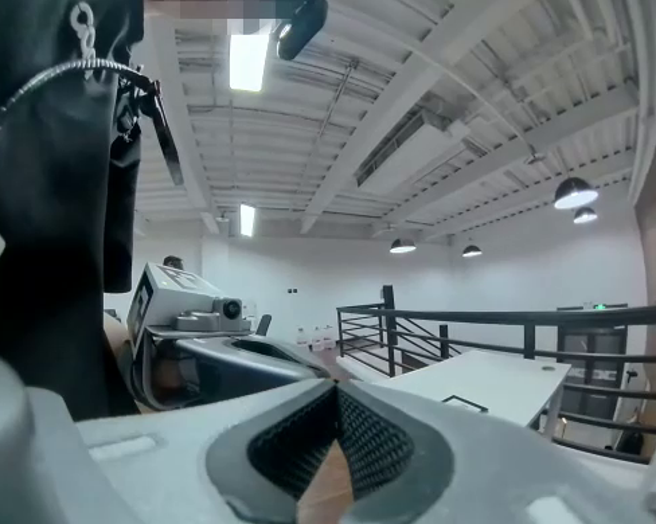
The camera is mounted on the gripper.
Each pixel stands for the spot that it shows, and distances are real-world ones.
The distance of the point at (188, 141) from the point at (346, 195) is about 2.53 meters.
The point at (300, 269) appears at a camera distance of 4.41 meters.
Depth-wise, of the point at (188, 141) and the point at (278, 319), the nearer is the point at (188, 141).
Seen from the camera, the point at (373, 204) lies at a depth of 3.97 meters.
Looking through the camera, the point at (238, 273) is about 4.00 meters away.
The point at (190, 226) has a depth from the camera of 3.74 meters.
